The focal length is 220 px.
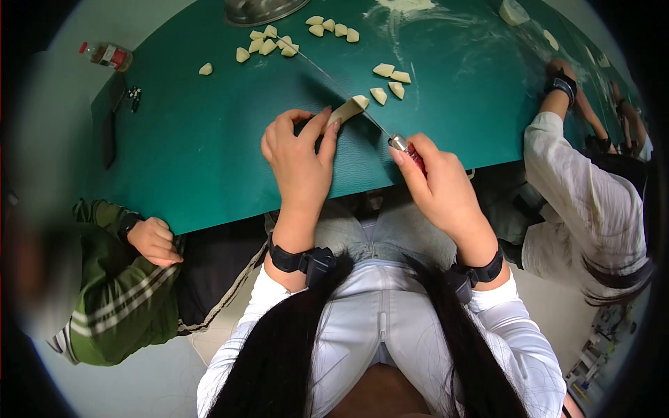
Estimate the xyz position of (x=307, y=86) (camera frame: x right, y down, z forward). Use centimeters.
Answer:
(-3.8, -18.4, 28.3)

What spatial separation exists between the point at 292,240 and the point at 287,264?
0.04 meters

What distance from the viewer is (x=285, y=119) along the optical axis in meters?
0.24

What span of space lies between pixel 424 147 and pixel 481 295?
0.747ft

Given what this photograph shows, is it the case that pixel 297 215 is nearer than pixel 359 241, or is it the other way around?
pixel 297 215

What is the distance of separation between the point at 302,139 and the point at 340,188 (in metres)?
0.09

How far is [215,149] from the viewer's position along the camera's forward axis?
0.31 m

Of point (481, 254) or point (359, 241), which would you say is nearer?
point (481, 254)

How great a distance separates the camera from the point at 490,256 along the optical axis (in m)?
0.21

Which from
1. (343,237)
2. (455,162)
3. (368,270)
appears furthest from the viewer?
(343,237)

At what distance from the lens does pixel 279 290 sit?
0.995 ft

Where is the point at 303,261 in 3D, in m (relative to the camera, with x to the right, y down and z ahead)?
(-0.043, 0.075, 0.301)

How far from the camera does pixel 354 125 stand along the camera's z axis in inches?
11.63

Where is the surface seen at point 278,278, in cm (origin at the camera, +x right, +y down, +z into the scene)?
(-8.3, 10.4, 30.5)

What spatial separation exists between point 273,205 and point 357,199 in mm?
355

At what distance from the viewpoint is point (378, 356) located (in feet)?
0.55

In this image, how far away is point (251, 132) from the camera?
0.990ft

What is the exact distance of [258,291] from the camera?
1.079ft

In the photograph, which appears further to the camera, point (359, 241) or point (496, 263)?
point (359, 241)

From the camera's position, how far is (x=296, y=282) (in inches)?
12.22

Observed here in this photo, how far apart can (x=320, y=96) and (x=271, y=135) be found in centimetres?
9.7

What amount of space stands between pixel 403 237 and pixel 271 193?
0.28 metres

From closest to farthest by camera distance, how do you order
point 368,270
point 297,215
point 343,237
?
point 297,215 → point 368,270 → point 343,237
